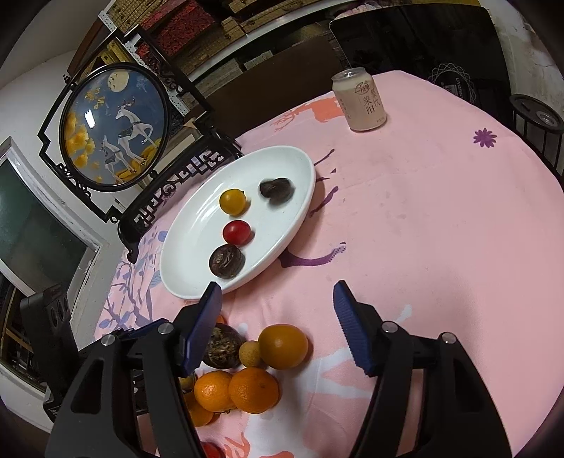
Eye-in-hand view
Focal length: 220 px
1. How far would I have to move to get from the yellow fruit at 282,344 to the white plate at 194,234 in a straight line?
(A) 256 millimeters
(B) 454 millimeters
A
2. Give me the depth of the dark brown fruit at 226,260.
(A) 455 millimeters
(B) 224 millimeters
B
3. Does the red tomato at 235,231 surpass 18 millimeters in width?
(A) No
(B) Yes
B
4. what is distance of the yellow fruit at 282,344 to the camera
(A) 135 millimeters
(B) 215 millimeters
A
